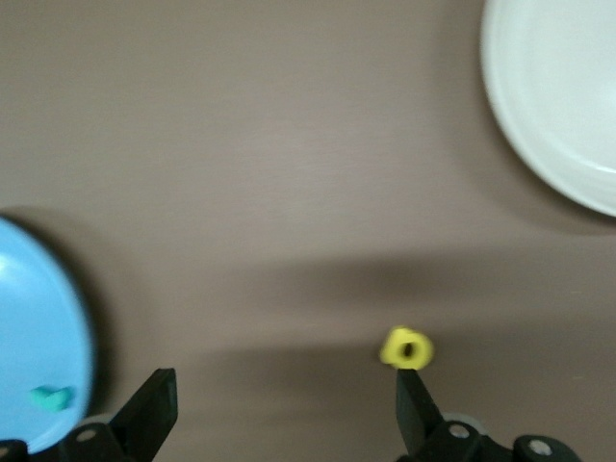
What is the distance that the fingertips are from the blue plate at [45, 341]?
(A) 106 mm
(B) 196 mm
B

